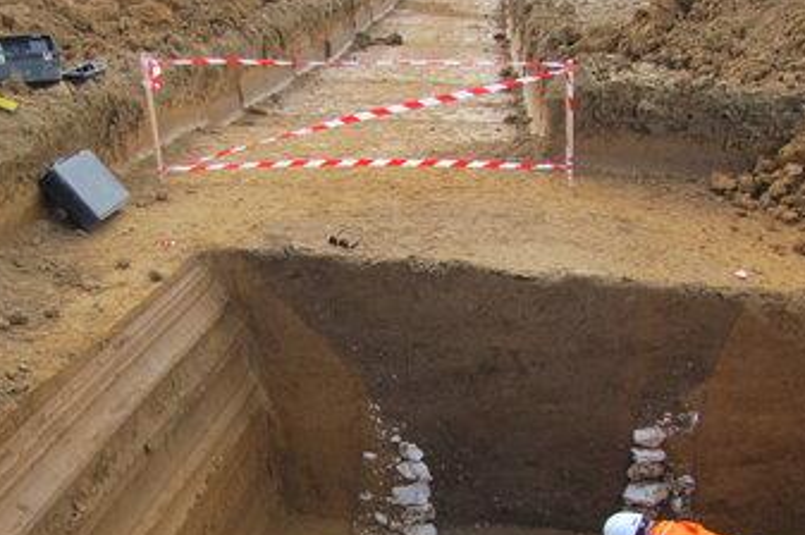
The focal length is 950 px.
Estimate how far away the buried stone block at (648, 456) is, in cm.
671.5
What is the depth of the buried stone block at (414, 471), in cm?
704.3
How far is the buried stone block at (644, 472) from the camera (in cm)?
674.6
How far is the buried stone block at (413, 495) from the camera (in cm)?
705.1
